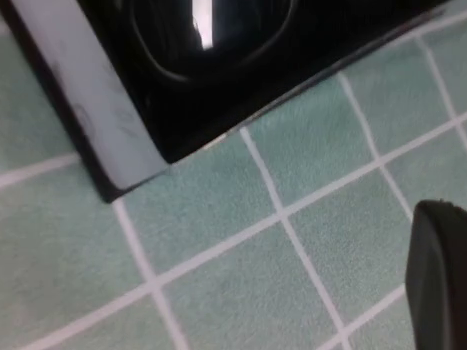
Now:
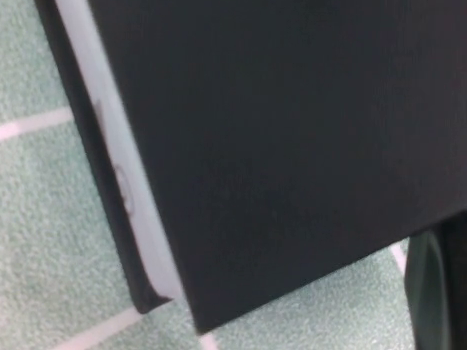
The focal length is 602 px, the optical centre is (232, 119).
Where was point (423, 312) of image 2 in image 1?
on the gripper
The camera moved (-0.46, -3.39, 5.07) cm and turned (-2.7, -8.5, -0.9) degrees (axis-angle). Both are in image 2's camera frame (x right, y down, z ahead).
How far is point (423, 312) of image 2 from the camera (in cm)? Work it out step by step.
Match in image 1: it moves with the camera, so can't triangulate
Depth ≈ 10.4 cm
